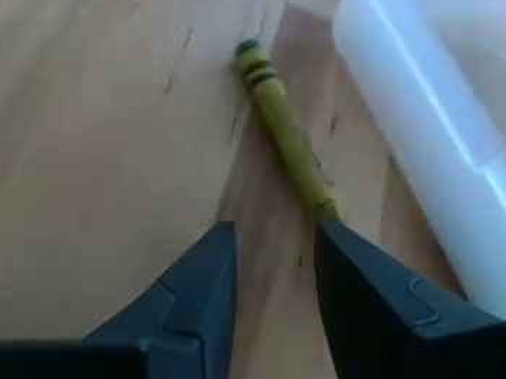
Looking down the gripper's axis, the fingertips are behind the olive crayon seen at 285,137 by 0.023 m.
